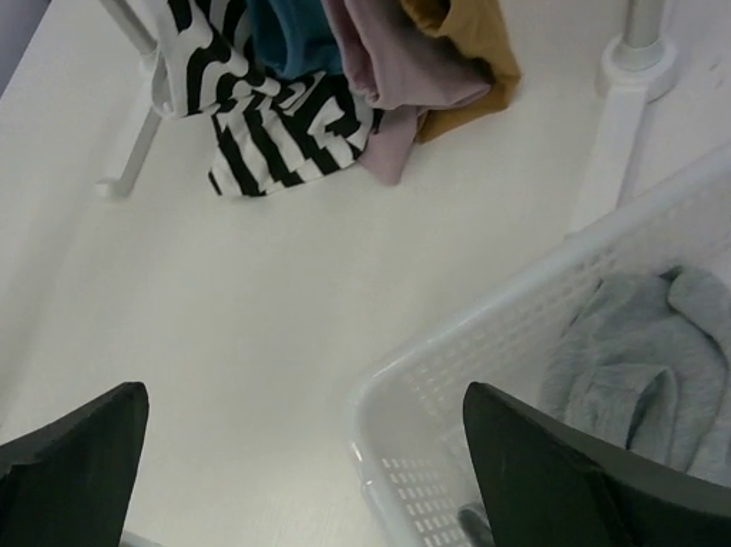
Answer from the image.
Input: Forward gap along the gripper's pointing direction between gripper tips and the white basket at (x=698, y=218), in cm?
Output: 18.3 cm
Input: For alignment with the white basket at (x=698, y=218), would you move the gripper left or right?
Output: right
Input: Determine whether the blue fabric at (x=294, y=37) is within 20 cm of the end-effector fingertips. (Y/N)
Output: N
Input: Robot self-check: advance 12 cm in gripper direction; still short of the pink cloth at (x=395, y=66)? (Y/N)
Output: Y
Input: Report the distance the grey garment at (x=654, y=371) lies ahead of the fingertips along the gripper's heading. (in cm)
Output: 8.9 cm
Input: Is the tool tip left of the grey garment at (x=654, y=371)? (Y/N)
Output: Y
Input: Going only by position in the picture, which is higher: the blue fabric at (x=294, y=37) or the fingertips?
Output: the blue fabric at (x=294, y=37)
